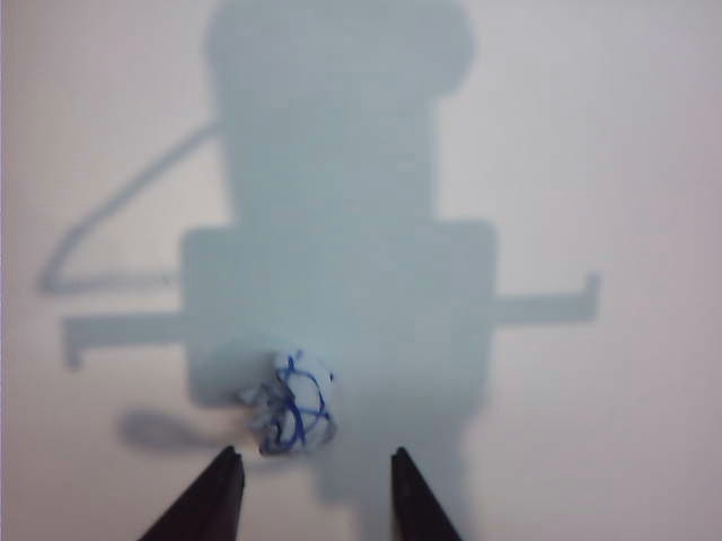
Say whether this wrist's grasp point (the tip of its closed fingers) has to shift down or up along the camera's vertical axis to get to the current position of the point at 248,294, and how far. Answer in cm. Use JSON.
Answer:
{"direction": "up", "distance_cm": 2.8}

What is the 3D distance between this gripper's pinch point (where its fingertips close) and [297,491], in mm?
116

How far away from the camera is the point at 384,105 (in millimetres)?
177

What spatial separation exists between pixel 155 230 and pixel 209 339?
4.2 cm

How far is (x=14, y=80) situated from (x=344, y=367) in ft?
0.47

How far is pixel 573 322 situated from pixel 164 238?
155 mm

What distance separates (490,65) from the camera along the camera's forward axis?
0.591 feet

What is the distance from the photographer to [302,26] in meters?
0.17

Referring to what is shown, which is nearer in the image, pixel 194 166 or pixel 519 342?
pixel 194 166

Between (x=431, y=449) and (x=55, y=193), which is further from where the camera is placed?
(x=431, y=449)

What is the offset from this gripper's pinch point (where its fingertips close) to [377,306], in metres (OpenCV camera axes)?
(0.013, -0.023, 0.094)

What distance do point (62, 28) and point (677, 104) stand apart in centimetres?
21.4

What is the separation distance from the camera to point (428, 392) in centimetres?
19.9

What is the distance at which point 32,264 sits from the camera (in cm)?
17.1

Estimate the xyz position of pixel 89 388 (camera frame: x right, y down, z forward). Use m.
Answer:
(-0.097, 0.042, 0.180)

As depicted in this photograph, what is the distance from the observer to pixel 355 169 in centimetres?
18.0

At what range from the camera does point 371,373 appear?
194mm

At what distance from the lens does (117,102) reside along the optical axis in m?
0.17

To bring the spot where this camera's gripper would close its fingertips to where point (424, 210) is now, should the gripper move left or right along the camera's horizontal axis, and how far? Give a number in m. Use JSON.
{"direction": "right", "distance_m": 0.030}

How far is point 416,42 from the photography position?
176 mm

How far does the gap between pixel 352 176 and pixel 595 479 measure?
16.2 centimetres

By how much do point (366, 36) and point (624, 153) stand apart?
0.10 m

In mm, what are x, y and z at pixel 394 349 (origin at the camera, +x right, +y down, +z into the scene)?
(10, 31, 194)

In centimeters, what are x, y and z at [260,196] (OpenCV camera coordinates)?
(-3.7, -2.5, 17.7)

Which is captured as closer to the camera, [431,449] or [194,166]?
[194,166]
